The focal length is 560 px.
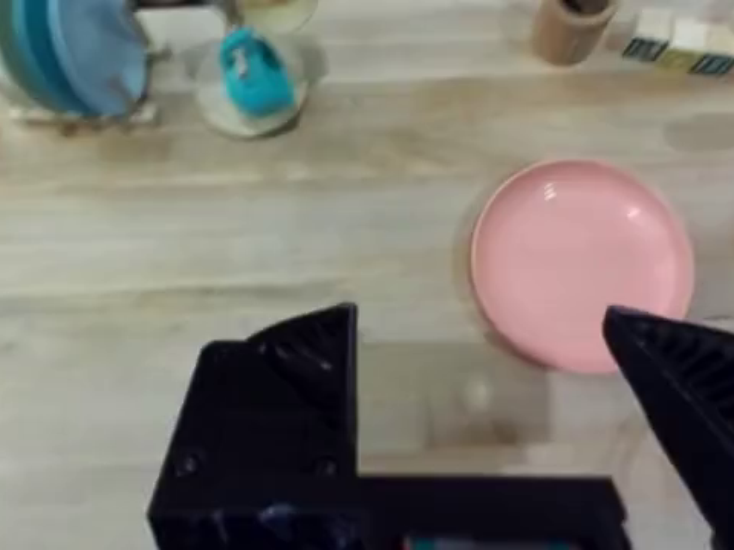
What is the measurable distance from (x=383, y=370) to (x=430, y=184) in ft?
0.55

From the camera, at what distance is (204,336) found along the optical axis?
457 millimetres

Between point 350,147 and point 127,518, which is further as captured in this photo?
point 350,147

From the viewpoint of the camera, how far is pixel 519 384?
0.45 m

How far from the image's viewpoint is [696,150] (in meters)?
0.50

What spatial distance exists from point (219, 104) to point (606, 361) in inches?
15.62

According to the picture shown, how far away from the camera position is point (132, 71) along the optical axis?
477 mm

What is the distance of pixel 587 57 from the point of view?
1.703ft

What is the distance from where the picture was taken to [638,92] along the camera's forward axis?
510 millimetres

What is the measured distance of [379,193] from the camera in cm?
48.7

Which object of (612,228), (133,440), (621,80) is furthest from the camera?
(621,80)

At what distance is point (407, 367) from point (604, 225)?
0.21m

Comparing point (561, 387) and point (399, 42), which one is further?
point (399, 42)

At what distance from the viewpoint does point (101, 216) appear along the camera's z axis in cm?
48.3

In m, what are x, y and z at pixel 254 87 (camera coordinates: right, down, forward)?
(-0.085, -0.142, 0.421)

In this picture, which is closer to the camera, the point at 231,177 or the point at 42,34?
the point at 42,34

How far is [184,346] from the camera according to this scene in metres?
0.46

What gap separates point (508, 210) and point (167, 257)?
0.30 meters

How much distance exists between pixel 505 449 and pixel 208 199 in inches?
12.76

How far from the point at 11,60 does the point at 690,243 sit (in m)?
0.55

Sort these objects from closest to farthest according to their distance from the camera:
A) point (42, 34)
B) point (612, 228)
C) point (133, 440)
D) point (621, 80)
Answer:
1. point (42, 34)
2. point (133, 440)
3. point (612, 228)
4. point (621, 80)

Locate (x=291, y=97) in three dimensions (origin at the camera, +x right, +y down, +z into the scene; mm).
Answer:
(-62, -146, 457)

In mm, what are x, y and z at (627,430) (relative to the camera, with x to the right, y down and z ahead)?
(205, 122, 440)
